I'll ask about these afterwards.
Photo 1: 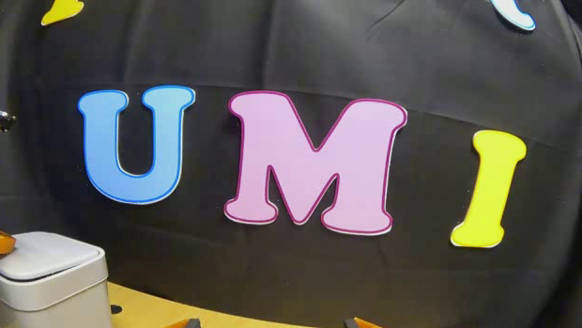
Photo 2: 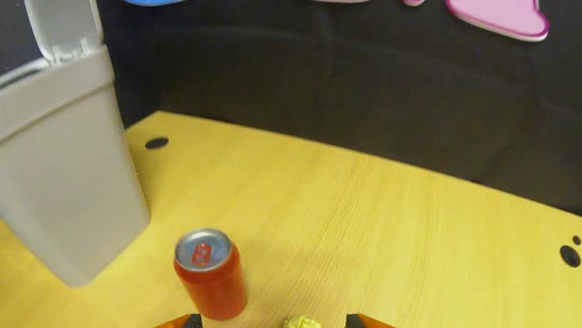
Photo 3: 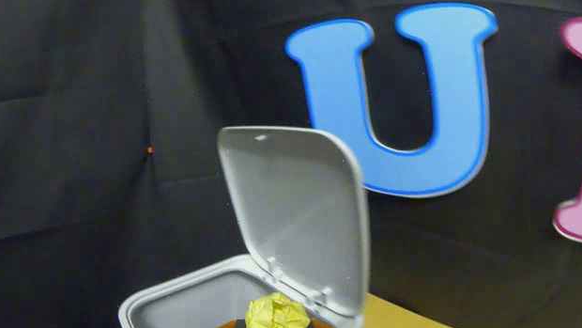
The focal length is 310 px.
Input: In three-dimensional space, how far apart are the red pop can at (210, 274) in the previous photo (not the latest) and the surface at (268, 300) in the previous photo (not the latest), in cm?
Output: 12.9 cm
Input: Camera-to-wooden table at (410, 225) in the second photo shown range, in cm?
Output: 41.8 cm.
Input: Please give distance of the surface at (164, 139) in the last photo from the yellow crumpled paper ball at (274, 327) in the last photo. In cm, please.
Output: I get 72.7 cm.
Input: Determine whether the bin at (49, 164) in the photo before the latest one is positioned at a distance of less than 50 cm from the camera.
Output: yes
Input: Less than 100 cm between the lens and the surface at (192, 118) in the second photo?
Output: yes
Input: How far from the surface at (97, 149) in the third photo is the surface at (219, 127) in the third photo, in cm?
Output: They're about 33.0 cm apart.
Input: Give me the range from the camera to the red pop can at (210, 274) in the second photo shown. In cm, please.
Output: 21.8 cm.
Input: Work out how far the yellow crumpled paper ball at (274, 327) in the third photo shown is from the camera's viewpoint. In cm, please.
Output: Its depth is about 12.3 cm.
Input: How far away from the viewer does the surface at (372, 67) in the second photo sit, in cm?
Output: 46.8 cm, roughly.
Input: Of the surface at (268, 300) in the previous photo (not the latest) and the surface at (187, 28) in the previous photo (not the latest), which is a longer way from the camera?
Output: the surface at (187, 28) in the previous photo (not the latest)
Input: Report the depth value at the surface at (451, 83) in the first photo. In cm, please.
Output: I'd say 60.8 cm.
